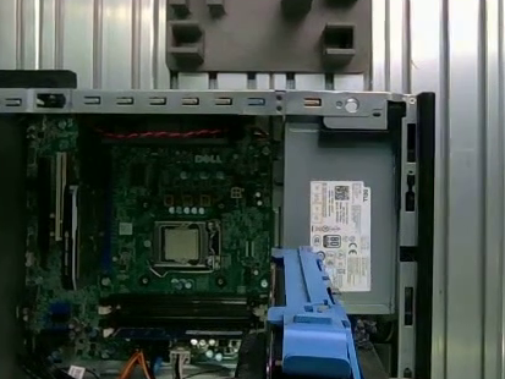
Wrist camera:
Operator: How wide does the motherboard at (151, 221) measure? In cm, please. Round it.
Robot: 24 cm
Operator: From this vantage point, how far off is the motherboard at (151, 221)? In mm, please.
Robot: 475 mm
